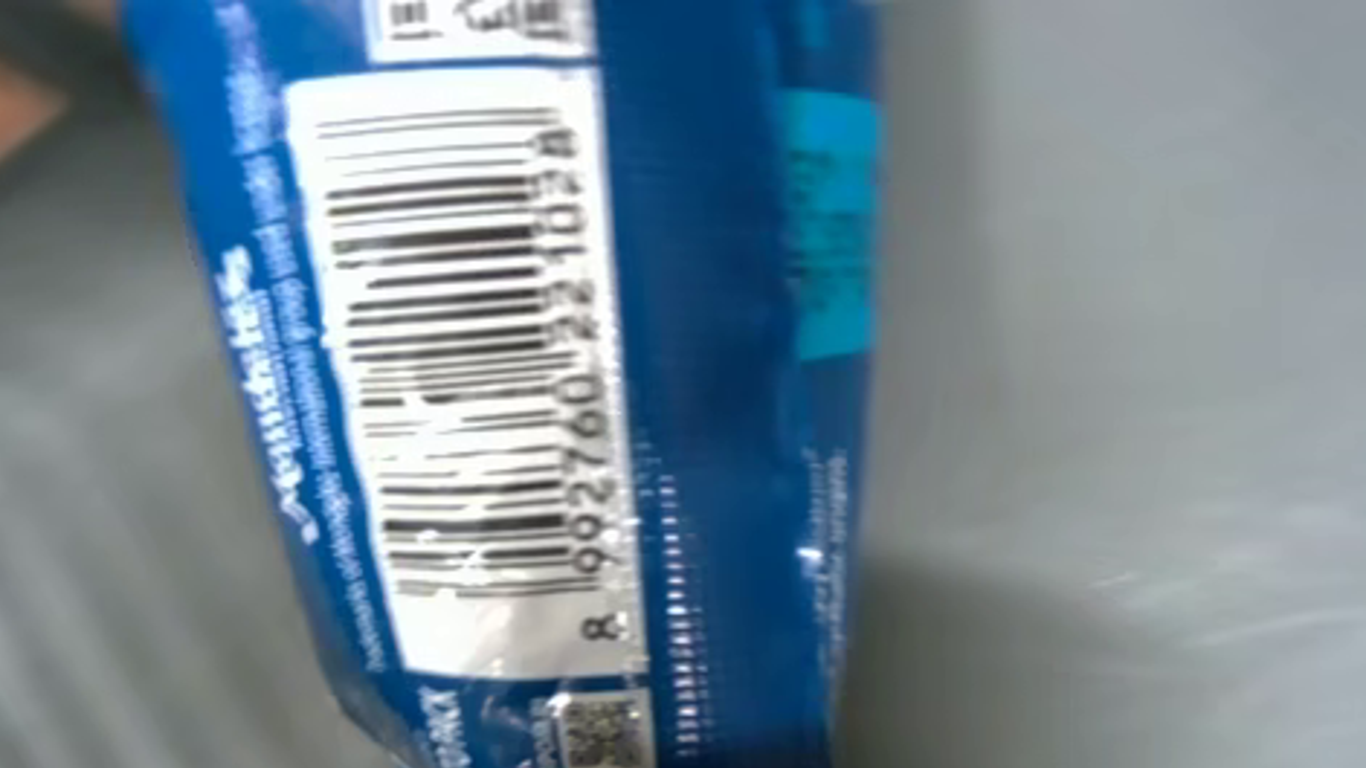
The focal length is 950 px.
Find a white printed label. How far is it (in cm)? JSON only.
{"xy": [445, 155], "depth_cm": 6.1}
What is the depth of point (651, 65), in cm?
6.2
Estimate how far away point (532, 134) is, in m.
0.061
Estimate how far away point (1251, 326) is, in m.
0.102
